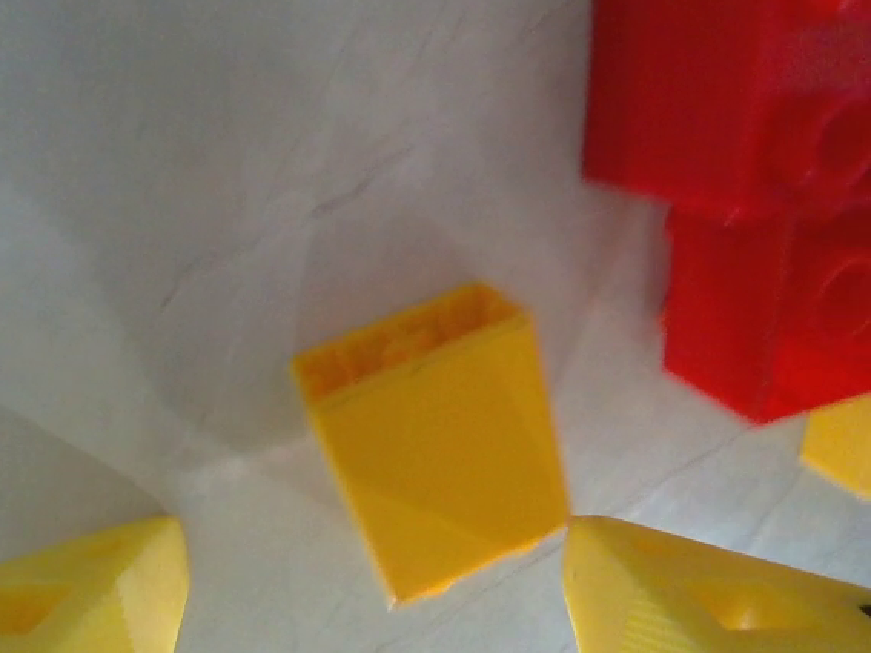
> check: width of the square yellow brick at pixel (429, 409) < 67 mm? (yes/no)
yes
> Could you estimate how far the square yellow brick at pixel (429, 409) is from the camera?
77 mm
